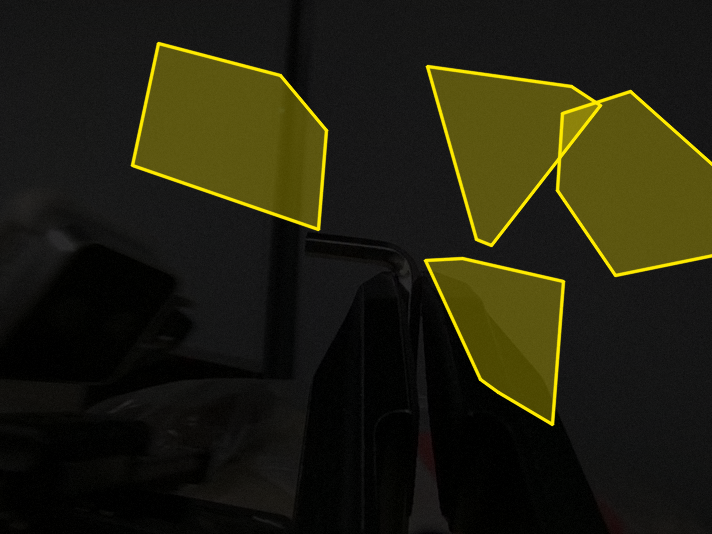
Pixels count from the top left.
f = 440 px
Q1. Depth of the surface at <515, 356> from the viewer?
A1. 7.0 cm or so.

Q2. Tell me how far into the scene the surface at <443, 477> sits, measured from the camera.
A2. Maybe 6.8 cm.

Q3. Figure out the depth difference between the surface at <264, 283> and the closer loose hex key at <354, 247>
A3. That's about 72.8 cm.

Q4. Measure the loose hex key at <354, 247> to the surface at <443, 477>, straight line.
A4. It comes to 5.4 cm.

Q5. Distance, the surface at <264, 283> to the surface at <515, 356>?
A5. Around 78.7 cm.

